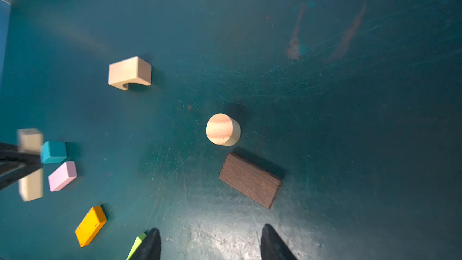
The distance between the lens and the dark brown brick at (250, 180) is 19 cm.
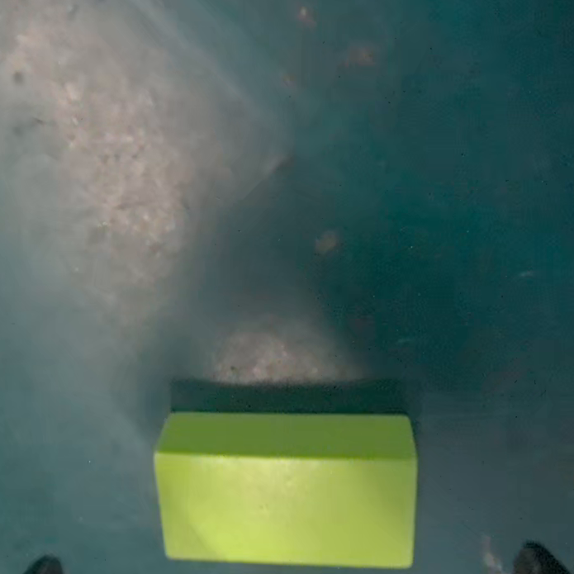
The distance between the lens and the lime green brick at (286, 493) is 11 cm.
